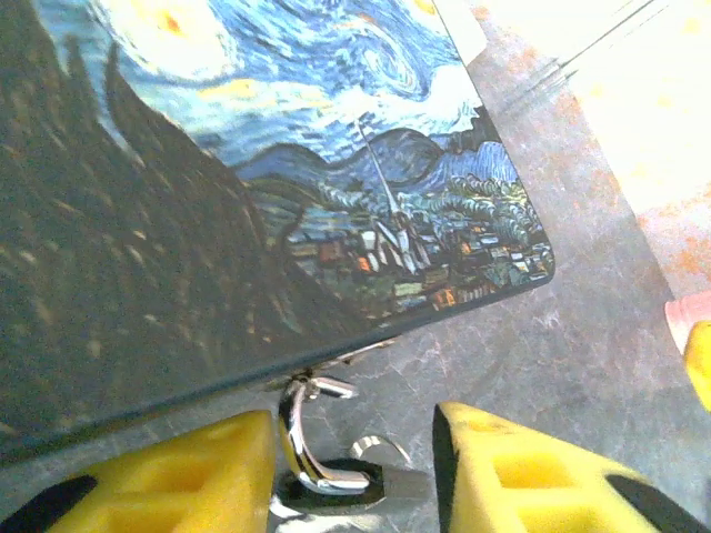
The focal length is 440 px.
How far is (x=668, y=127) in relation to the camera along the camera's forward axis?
0.588 meters

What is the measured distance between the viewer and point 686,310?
0.457m

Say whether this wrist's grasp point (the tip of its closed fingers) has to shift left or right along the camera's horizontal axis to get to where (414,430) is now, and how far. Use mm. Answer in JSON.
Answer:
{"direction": "right", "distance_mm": 25}

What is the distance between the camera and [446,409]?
0.086 metres

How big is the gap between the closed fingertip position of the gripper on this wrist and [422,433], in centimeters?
9.2

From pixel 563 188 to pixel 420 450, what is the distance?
1.108 ft

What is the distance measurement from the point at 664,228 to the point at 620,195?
0.328 ft

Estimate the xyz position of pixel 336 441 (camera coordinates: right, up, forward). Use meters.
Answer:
(-0.005, -0.059, 0.148)

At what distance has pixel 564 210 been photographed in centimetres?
39.4

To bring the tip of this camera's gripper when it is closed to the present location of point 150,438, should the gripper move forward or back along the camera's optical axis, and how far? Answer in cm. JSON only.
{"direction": "forward", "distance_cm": 2.0}

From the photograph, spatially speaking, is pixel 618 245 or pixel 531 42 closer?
pixel 618 245

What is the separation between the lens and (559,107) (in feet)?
1.756

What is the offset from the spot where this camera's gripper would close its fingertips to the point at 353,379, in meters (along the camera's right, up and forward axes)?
(0.000, -0.007, 0.070)

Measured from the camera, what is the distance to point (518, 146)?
380 millimetres

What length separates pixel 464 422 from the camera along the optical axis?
8.1cm

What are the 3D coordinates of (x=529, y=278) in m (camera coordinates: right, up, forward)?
(0.051, -0.003, 0.124)

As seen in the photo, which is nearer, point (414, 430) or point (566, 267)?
point (414, 430)

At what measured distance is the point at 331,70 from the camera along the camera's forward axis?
98mm

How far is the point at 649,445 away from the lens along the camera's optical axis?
0.307 m

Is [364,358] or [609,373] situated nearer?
[364,358]

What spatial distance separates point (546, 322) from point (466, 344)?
3.72 inches

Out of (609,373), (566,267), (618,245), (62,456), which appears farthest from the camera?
(618,245)

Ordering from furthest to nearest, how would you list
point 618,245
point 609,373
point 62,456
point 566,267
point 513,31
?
1. point 513,31
2. point 618,245
3. point 566,267
4. point 609,373
5. point 62,456

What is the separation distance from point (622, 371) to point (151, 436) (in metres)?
0.340

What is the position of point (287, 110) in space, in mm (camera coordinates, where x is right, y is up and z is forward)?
(-12, 30, 84)

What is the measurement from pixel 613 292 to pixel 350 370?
0.326m

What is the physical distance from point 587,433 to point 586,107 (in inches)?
22.83
